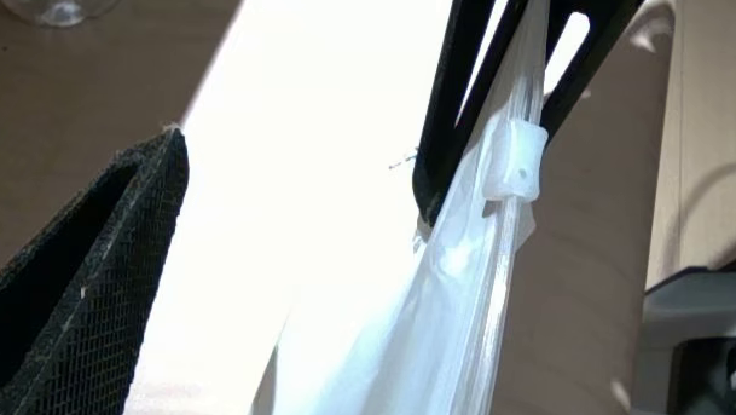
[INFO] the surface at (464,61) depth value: 18.0 cm.
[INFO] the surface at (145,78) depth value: 37.6 cm.
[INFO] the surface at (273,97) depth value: 36.7 cm.
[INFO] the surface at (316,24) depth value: 38.4 cm.
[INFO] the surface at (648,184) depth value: 33.3 cm.
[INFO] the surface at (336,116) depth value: 35.9 cm.
